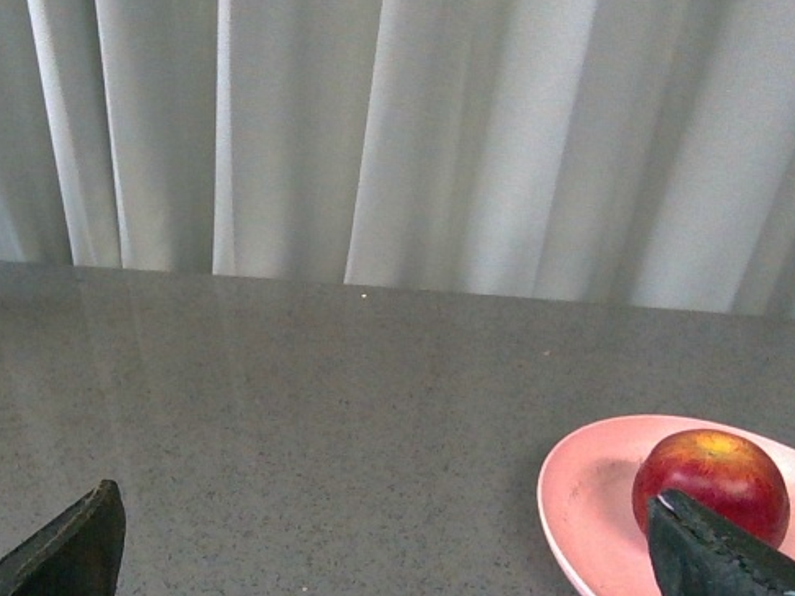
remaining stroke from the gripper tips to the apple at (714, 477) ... 20.8 centimeters
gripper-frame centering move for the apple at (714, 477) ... Right: 21.4 centimeters and down: 16.4 centimeters
